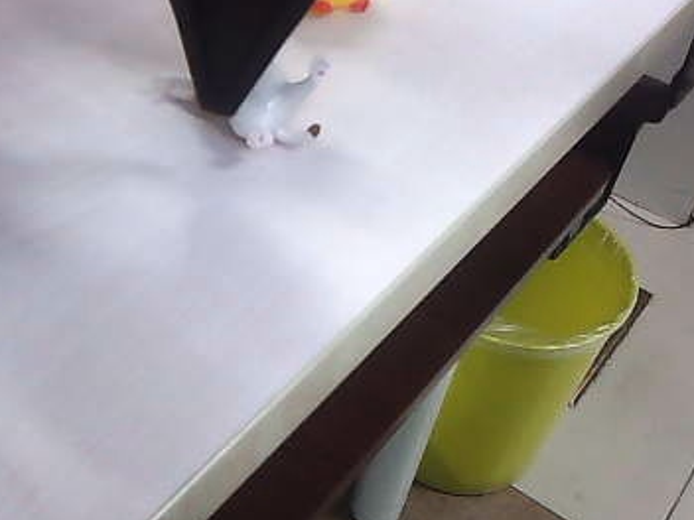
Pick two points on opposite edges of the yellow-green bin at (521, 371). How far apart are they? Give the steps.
Real size ≈ 34.3 cm
Edge pixels: (443, 489), (613, 233)
Apparent size = √((613 − 443)² + (489 − 233)²) = 307 px
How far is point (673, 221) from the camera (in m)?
1.442
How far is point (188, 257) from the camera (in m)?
0.253
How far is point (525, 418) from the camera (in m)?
0.954
